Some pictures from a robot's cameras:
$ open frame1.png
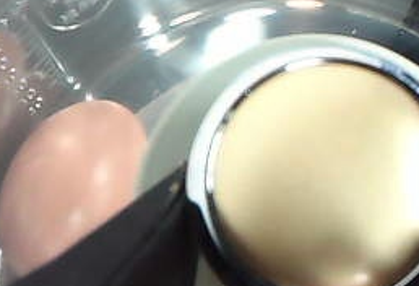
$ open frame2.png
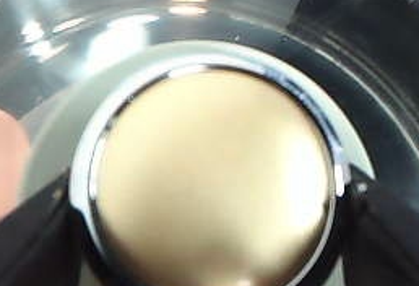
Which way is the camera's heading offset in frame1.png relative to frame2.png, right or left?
left
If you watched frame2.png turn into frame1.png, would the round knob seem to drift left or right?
right
